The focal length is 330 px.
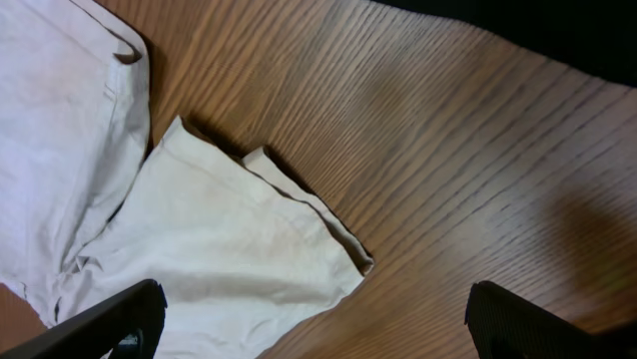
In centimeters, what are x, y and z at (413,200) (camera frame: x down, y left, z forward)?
(1.5, -7.0, 23.9)

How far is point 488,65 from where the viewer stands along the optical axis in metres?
0.189

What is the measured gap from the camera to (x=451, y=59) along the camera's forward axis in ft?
0.635

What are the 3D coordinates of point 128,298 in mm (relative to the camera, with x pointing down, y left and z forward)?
(29, 46, 77)

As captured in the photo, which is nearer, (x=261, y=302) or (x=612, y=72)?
(x=612, y=72)

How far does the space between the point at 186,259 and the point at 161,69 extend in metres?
0.198

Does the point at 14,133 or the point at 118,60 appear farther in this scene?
the point at 14,133

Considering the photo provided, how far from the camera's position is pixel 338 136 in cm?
23.7

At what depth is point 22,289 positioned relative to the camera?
519mm

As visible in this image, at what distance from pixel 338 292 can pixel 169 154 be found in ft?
0.597

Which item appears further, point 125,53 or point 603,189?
point 125,53

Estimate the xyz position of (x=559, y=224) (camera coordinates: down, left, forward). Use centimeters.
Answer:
(2.9, -15.8, 21.3)

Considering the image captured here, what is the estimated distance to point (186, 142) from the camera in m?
0.251

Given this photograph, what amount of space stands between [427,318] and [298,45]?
0.244 m

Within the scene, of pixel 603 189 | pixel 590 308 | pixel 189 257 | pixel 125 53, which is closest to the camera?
pixel 603 189

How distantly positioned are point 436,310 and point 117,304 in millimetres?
261

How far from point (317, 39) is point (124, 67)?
14.1 centimetres

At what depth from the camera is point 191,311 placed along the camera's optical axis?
37.9 cm

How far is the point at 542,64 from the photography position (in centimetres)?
18.0

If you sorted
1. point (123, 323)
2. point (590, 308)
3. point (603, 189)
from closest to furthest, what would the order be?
1. point (123, 323)
2. point (603, 189)
3. point (590, 308)

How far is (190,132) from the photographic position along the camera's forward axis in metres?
0.250

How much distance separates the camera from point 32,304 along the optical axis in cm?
52.8

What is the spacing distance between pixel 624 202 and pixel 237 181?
0.850 feet
